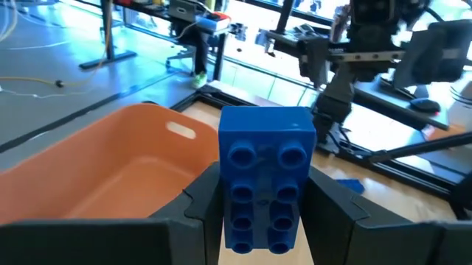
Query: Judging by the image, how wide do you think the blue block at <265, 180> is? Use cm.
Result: Around 3.1 cm
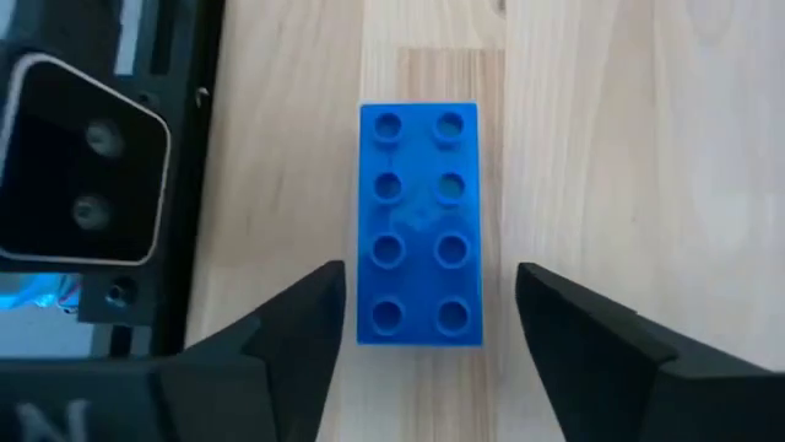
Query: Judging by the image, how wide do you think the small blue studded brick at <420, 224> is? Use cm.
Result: Around 3.0 cm
